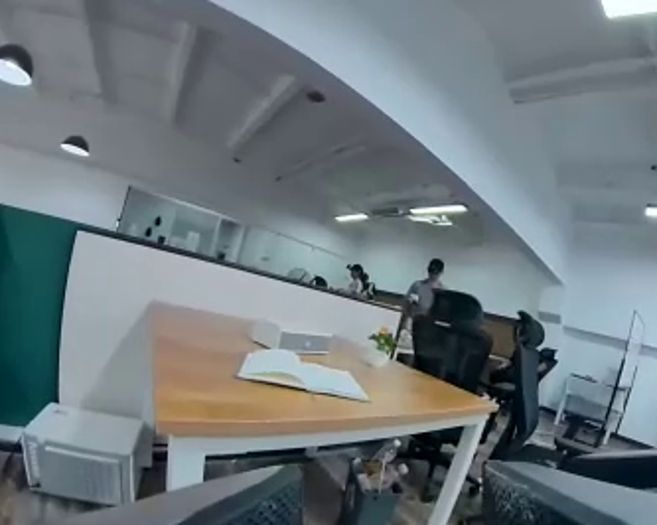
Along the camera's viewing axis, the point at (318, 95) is 119.3 in out.
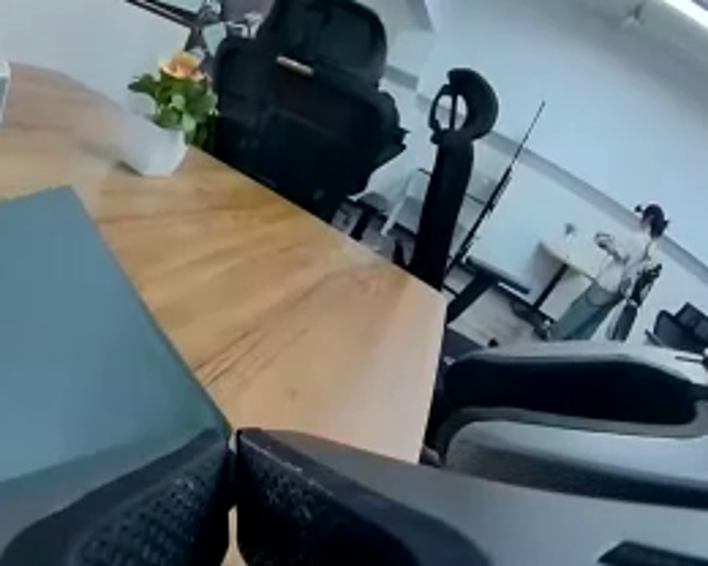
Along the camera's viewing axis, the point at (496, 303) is 173.3 in out.
